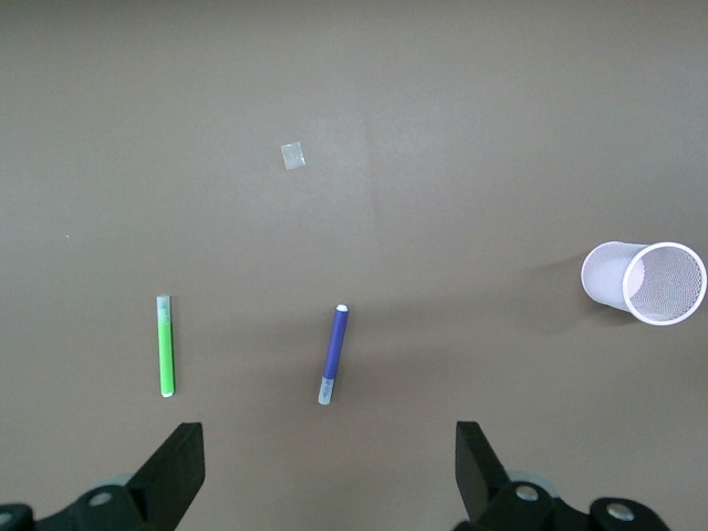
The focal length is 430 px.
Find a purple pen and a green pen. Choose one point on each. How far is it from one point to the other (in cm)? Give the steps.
Purple pen: at (333, 354), depth: about 53.7 cm
Green pen: at (167, 346), depth: about 53.5 cm
Gap across the image: about 20.8 cm
Depth gap = 53.7 - 53.5 = 0.2 cm
Total distance = sqrt(gap across the image^2 + depth gap^2) = sqrt(20.8^2 + 0.2^2) = 20.8 cm
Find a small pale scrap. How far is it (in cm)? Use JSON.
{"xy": [293, 155], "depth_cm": 51.2}
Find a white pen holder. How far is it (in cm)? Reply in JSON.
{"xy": [644, 282], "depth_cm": 50.5}
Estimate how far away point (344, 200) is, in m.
0.519
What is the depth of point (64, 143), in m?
0.510
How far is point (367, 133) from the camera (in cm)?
50.9
